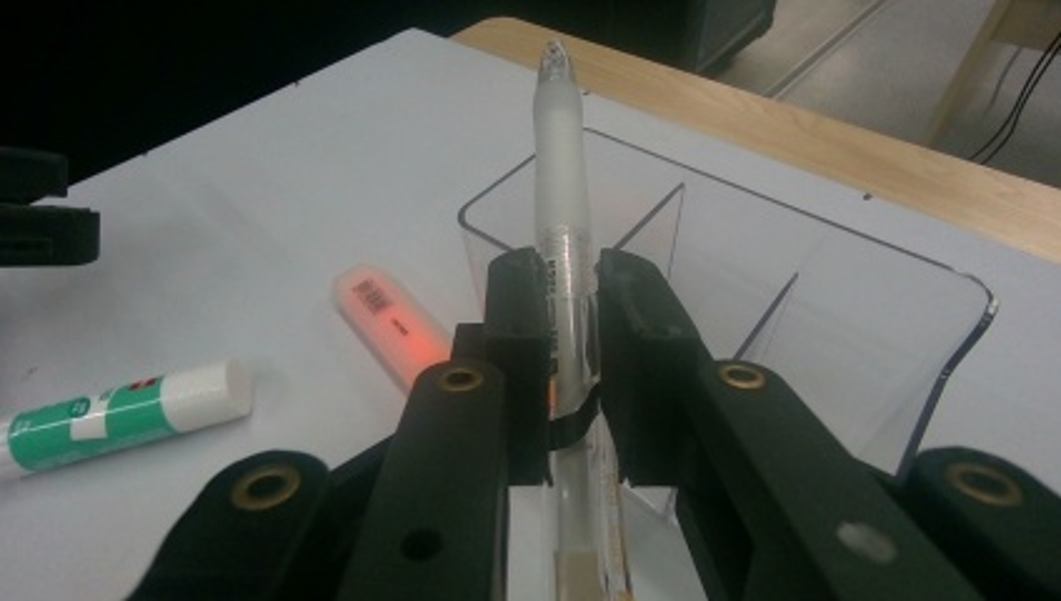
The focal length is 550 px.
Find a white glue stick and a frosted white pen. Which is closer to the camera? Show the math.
White glue stick: pixel (173, 404), depth ≈ 21.7 cm
Frosted white pen: pixel (584, 537), depth ≈ 8.6 cm
Depths: 8.6 < 21.7
Closer: frosted white pen
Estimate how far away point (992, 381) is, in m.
0.228
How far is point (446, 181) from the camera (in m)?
0.340
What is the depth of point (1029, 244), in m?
0.302
